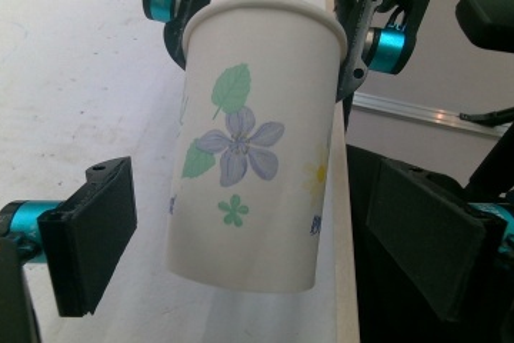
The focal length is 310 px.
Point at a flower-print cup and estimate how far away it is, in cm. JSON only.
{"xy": [264, 46], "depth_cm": 9.8}
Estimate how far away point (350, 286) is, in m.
0.18
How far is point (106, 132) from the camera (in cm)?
23.7
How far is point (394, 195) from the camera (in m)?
0.09
